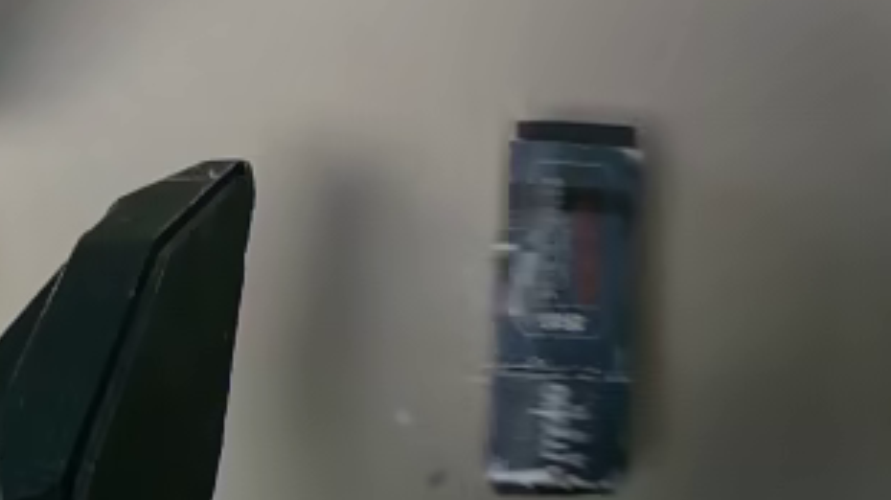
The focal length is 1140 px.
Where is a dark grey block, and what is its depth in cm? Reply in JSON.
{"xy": [567, 306], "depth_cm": 12.7}
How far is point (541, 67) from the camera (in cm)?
14.4
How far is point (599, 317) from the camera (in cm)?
12.7
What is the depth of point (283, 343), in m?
0.139
